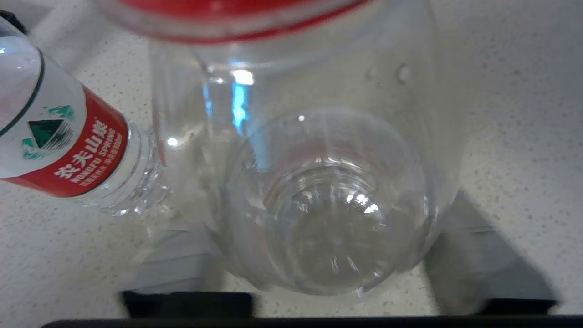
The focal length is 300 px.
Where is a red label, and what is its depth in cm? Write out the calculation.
Position in the image: (69, 176)
Opposite edges: (43, 191), (115, 109)
Span in the image = sqrt((115 - 43)^2 + (191 - 109)^2) = 109 px
Actual span ≈ 5.5 cm
Depth = focal length * actual span / span in the image = 300 * 5.5 / 109 = 15.1 cm
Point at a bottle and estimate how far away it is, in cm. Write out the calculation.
Position in the image: (79, 155)
Opposite edges: (20, 185), (93, 93)
Span in the image = sqrt((93 - 20)^2 + (185 - 93)^2) = 117 px
Actual span ≈ 5.6 cm
Depth = focal length * actual span / span in the image = 300 * 5.6 / 117 = 14.4 cm
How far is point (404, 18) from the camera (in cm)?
22.4
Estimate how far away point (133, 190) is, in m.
0.190
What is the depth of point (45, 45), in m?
0.313
